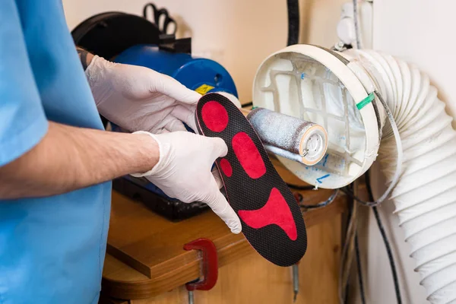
1. What's the biggest dimension of the black insole near (254, 183)?
1: 77.4 cm
2: 27.4 cm
3: 130.1 cm
4: 46.0 cm
2
2. Teleop here, how wide is the black insole near (254, 183) so I can set the jaws?
1: 2.7 cm
2: 4.7 cm
3: 8.0 cm
3
3. The white latex glove near (140, 98): how wide?
1: 5.6 cm
2: 17.9 cm
3: 10.0 cm
3
4. How wide must the gripper open to fit around the metal shaft near (296, 281), in centimetres?
1.1 cm
5. Of the two, the black insole near (254, 183) and the metal shaft near (296, 281), which is closest to the camera?
1: the black insole
2: the metal shaft
1
